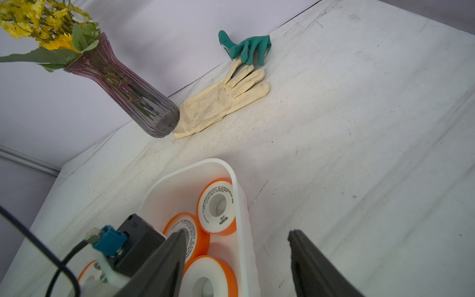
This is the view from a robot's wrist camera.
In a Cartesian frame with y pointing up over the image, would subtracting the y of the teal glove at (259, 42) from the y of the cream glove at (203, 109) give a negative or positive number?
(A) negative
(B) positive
A

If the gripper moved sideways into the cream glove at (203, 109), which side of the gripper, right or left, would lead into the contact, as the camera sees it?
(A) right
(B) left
B

